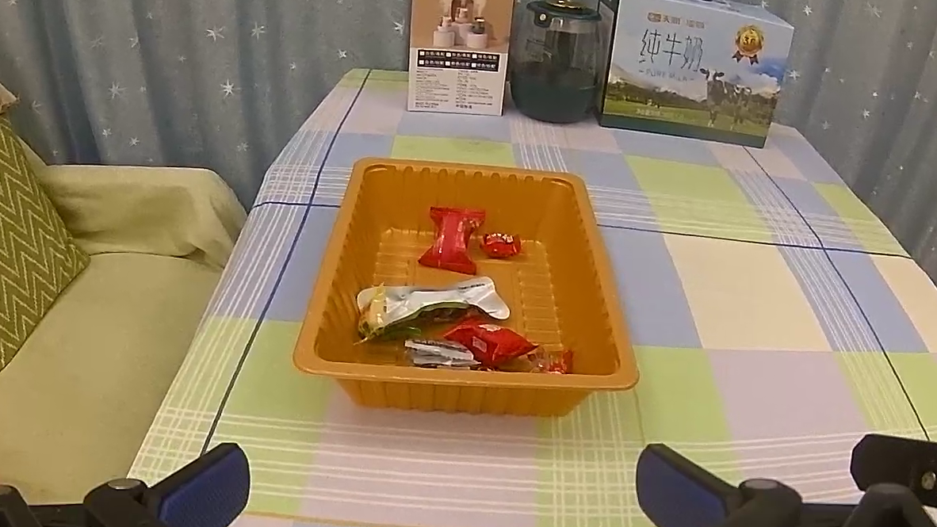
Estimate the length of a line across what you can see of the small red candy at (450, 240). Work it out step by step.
True span ≈ 5.8 cm
Edges: (446, 269), (456, 208)
Span in the image = sqrt((456 - 446)^2 + (269 - 208)^2) = 62 px
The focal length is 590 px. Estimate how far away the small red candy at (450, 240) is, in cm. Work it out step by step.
Distance = focal length * true span / span in the image = 590 * 5.8 / 62 = 55.2 cm
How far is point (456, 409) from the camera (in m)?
0.403
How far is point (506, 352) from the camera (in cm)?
42.2
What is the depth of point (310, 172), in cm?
65.4
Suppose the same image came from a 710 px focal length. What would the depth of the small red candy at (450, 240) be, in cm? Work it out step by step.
Distance = focal length * true span / span in the image = 710 * 5.8 / 62 = 66.4 cm
